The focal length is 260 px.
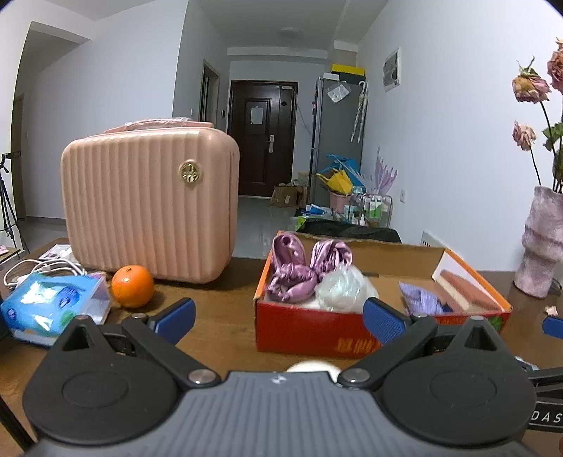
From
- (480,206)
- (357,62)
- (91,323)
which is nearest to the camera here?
(91,323)

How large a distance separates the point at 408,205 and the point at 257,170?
3426 mm

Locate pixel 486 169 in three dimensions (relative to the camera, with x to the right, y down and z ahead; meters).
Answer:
(0.871, -0.278, 0.836)

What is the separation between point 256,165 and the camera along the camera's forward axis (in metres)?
4.63

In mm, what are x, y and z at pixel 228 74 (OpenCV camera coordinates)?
(-923, -2846, 3979)

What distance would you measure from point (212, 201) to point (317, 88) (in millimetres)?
2857

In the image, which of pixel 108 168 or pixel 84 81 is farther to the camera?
pixel 84 81

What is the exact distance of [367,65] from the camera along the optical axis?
2.49 meters

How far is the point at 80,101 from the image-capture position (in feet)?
7.03

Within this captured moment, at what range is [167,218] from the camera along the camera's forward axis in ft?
1.16

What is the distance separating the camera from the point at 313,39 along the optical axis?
125.03 inches

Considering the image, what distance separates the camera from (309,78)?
405.4cm

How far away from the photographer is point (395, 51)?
167.0cm

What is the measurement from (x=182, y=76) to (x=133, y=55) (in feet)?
2.16

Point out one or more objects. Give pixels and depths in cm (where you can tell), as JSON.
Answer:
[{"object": "lavender cloth", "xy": [420, 300], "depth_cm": 30.5}, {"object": "pink sponge block", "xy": [464, 289], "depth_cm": 28.1}, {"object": "clear crumpled bag", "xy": [343, 288]}, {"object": "pink ribbed case", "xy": [151, 200], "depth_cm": 34.3}, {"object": "blue tissue pack", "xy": [52, 308]}, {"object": "red cardboard box", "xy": [310, 332], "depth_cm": 26.1}]

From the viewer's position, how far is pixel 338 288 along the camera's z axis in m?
0.25

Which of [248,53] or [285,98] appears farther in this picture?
[285,98]

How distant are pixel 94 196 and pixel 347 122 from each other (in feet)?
9.37
